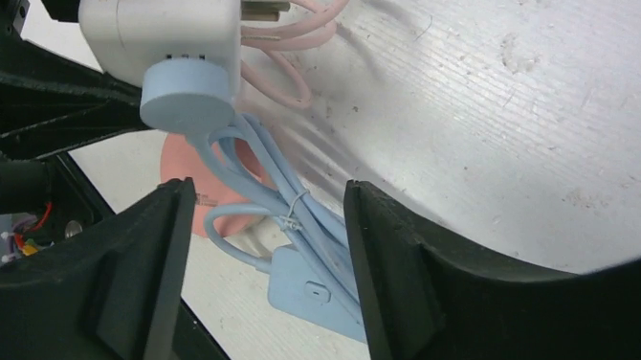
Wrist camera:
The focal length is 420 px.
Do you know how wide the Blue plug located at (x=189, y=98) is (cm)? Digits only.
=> 3.3
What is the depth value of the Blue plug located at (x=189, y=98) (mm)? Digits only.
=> 152
